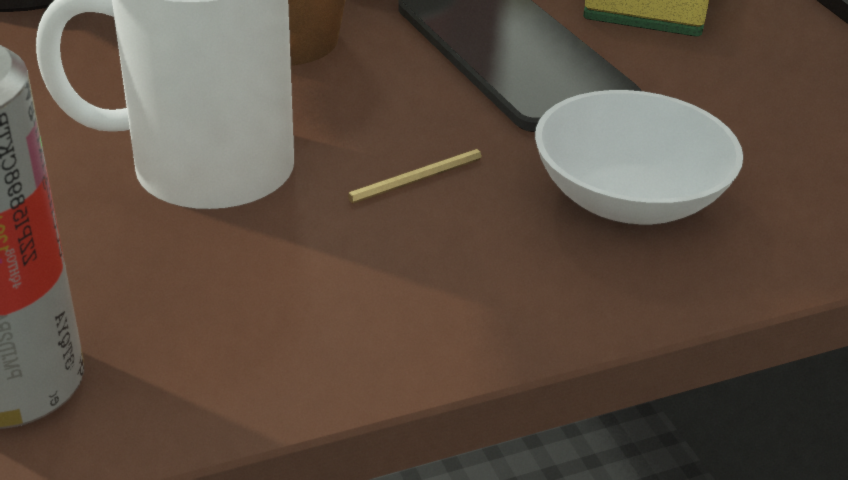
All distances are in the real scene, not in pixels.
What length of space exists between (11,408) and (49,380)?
1.6 centimetres

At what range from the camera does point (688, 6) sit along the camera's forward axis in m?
0.672

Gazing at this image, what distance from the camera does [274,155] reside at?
0.534 metres

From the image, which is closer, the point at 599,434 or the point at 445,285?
the point at 445,285

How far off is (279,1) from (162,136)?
79 mm

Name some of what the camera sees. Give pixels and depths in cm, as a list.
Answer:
- bowl (637, 155): 57.0 cm
- mug (191, 94): 49.5 cm

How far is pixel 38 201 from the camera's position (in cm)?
38.1

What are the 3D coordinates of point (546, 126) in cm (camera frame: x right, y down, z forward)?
(5.7, -5.3, 54.7)

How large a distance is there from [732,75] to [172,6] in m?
0.324

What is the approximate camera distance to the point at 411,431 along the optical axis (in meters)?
0.438

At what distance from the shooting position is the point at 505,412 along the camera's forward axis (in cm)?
45.3

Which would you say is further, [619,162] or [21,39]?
[21,39]

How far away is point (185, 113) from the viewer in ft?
1.644

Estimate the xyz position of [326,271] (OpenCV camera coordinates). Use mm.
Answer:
(-42, 13, 499)

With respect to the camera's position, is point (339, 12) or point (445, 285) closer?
point (445, 285)

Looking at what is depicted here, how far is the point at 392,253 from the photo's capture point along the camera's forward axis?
511mm

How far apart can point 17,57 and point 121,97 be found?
237 millimetres

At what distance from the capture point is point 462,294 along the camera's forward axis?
49.0 centimetres
